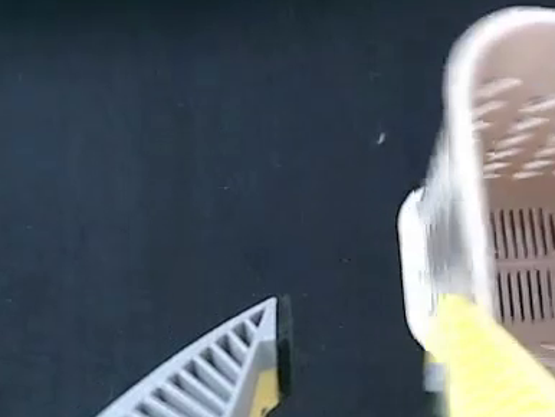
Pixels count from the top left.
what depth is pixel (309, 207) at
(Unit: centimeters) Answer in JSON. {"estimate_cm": 27.2}
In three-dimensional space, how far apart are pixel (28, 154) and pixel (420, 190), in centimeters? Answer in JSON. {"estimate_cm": 16.8}
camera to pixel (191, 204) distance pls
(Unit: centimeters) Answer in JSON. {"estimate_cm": 27.8}
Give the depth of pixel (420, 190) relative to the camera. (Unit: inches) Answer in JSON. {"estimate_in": 10.5}
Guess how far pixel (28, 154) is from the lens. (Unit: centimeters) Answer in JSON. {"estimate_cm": 28.9}
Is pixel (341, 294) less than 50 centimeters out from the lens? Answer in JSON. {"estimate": true}
